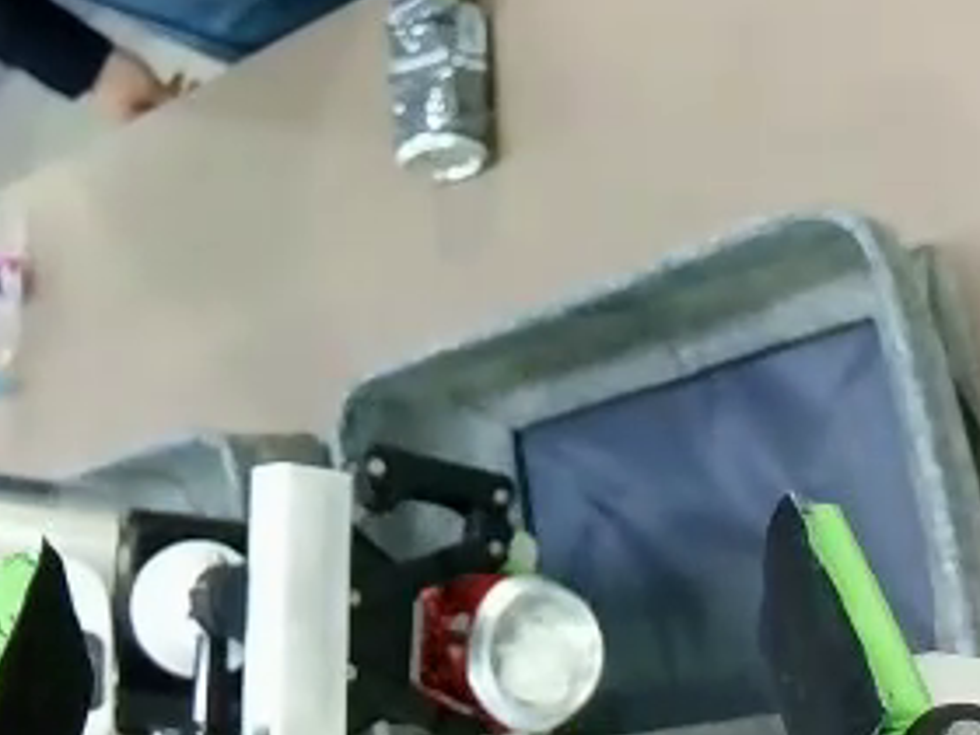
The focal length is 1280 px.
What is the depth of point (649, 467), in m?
0.61
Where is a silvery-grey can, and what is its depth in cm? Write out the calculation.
Position in the image: (439, 26)
Opposite edges: (390, 77), (491, 77)
Span in the image = 491 - 390 = 101 px
True span ≈ 5.9 cm
Depth = focal length · true span / span in the image = 1280 · 5.9 / 101 = 74.8 cm
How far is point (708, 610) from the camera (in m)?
0.57
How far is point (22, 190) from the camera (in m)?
1.10
